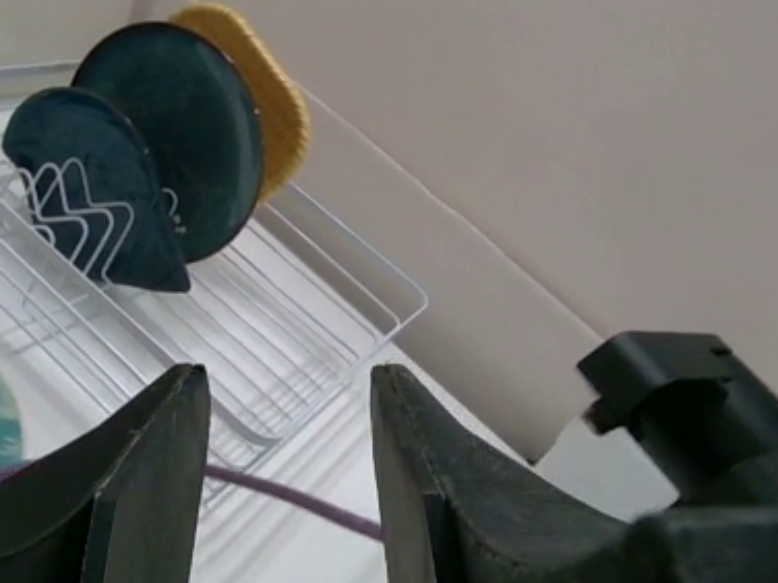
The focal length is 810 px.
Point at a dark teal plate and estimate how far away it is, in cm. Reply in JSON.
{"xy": [158, 71], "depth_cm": 68.7}
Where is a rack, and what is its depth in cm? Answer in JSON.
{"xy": [286, 313], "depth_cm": 83.4}
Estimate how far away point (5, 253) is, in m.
0.69
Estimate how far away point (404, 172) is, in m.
0.89
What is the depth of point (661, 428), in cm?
30.8
